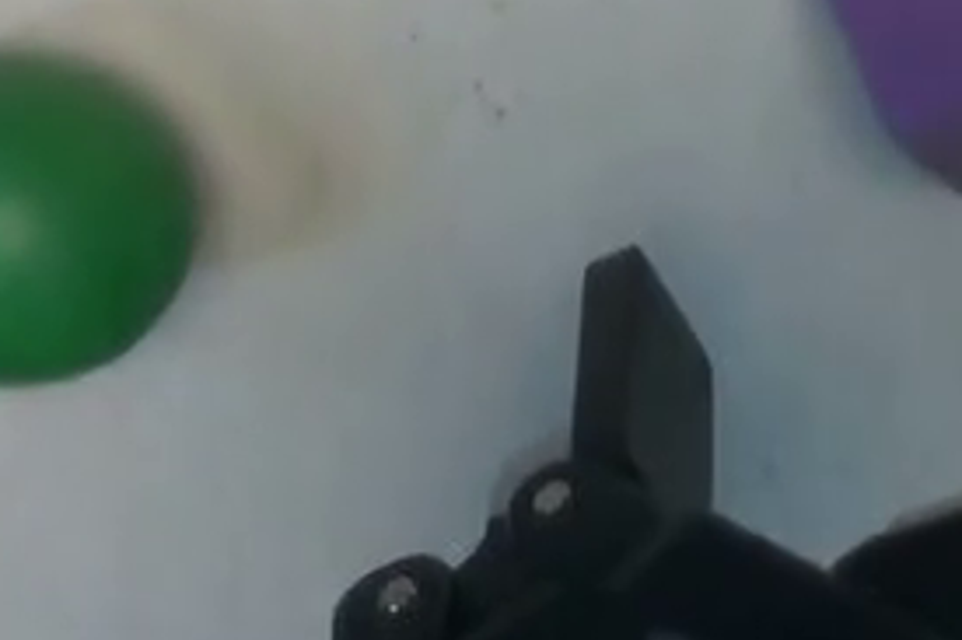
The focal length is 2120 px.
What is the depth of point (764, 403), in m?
0.325
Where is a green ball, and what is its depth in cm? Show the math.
Location: (15, 197)
Endpoints: (17, 50), (17, 382)
Span in the image = 382 - 50 = 332 px
Real span ~ 4.2 cm
Distance = focal length * real span / span in the image = 2120 * 4.2 / 332 = 26.8 cm
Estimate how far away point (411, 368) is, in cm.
32.1
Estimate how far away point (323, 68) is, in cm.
29.0
